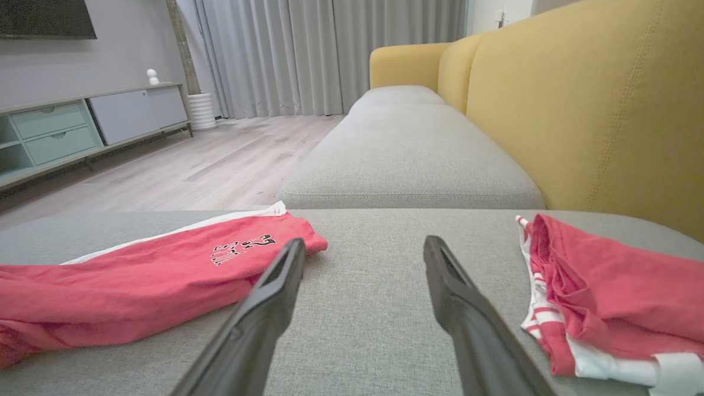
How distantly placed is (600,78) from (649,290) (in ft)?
1.360

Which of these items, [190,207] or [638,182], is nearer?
[638,182]

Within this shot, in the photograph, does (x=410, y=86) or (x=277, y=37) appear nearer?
(x=410, y=86)

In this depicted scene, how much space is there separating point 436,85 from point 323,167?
7.284 feet

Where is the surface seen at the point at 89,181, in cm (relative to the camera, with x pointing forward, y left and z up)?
(188.1, 168.0, 10.9)

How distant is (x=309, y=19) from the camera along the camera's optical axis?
10.904 ft

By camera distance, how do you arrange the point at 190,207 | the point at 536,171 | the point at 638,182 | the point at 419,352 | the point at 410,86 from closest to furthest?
1. the point at 419,352
2. the point at 638,182
3. the point at 536,171
4. the point at 190,207
5. the point at 410,86

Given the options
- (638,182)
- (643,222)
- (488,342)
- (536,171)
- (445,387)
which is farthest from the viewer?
(536,171)

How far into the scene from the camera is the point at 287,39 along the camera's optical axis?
3437 mm

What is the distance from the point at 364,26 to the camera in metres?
3.292

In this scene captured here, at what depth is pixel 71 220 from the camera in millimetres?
476

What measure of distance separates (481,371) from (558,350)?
0.536ft

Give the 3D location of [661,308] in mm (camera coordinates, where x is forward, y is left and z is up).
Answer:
(169, -200, -70)

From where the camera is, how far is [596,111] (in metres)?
0.463

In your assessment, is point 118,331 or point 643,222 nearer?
point 118,331

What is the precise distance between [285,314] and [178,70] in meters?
3.785

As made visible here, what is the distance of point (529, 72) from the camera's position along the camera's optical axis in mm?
725

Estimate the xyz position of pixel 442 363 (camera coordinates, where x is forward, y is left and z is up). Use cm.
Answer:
(18.3, -6.0, -11.0)

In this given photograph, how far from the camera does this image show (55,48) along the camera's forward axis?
198.5 cm

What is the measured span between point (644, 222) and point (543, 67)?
424mm

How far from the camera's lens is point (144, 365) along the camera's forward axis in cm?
19.7

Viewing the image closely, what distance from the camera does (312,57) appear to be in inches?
136.65

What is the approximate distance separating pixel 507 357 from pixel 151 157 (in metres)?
2.785
